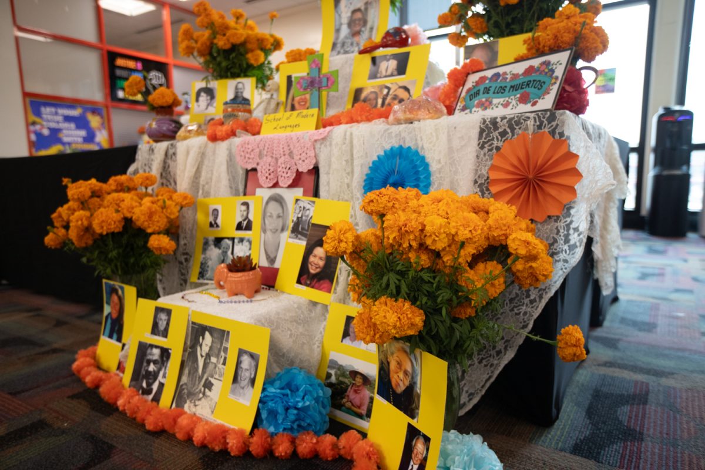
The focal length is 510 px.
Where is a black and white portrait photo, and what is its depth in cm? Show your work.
Pixel: (202, 371)
Edges: (194, 413), (210, 326)
Size in the image = √((210 − 194)² + (413 − 326)²) = 88 px
True size ≈ 19.9 cm
Distance from the camera = focal length × true size / size in the image = 510 × 19.9 / 88 = 115.3 cm
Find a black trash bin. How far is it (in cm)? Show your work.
Pixel: (670, 171)
Edges: (667, 236), (674, 106)
Size in the image = √((674 − 667)² + (236 − 106)²) = 130 px
True size ≈ 88.1 cm
Distance from the camera = focal length × true size / size in the image = 510 × 88.1 / 130 = 345.6 cm
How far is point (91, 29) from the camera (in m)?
3.69
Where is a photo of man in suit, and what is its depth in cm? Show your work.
Pixel: (197, 370)
Edges: (183, 407), (208, 328)
Size in the image = √((208 − 183)² + (407 − 328)²) = 83 px
True size ≈ 18.9 cm
Distance from the camera = focal length × true size / size in the image = 510 × 18.9 / 83 = 116.1 cm
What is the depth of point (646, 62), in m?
3.65
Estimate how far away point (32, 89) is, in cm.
327.2
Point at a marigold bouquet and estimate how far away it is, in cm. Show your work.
Pixel: (440, 269)
Edges: (324, 247), (577, 329)
Size in the image = √((577 − 324)² + (329 − 247)²) = 266 px
True size ≈ 41.8 cm
Distance from the camera = focal length × true size / size in the image = 510 × 41.8 / 266 = 80.1 cm
